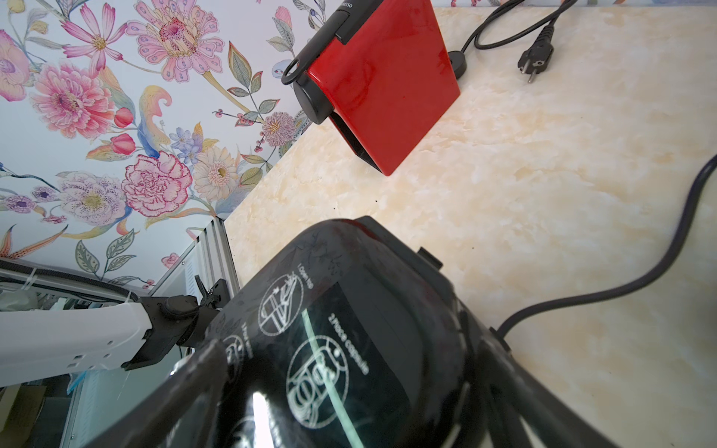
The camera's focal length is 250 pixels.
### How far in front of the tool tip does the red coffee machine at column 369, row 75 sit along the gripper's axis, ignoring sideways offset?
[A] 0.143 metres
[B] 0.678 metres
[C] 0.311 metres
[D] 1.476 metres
[C] 0.311 metres

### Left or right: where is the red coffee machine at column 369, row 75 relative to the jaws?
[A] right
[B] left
[A] right

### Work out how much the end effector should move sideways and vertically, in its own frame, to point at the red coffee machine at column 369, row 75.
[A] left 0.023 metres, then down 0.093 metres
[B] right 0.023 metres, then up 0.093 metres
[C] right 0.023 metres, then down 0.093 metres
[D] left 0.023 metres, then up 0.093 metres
[B] right 0.023 metres, then up 0.093 metres

